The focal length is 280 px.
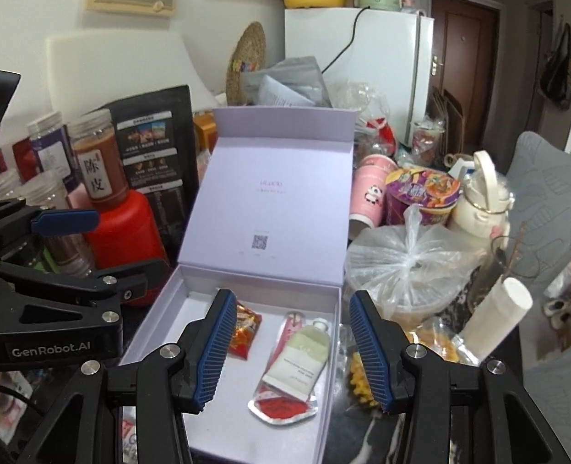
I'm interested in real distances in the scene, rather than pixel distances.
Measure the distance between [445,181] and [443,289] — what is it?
249mm

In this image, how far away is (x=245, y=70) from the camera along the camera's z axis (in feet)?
1.896

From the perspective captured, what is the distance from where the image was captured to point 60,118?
272 mm

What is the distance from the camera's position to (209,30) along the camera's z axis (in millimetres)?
598

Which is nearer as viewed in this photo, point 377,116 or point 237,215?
point 237,215

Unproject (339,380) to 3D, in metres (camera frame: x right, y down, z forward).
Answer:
(0.059, 0.169, 0.284)

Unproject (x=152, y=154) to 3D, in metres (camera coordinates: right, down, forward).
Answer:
(-0.194, -0.110, 0.366)

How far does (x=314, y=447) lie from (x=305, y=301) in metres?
0.185

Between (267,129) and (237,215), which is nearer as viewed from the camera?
(237,215)

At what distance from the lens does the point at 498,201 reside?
32.9 cm

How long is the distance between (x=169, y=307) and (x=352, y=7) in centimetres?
104.8

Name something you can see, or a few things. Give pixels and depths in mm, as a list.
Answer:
- cream tube [301,355]: 294 mm
- snack packet [244,331]: 317 mm
- red-bottomed pouch [282,407]: 257 mm

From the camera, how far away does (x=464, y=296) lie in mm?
371

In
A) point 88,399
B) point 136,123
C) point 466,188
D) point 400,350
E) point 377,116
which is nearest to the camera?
point 88,399

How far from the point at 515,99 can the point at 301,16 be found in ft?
9.076

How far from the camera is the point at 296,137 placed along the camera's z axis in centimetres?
42.3

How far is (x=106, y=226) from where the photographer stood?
29.1cm

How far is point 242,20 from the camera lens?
0.694 m
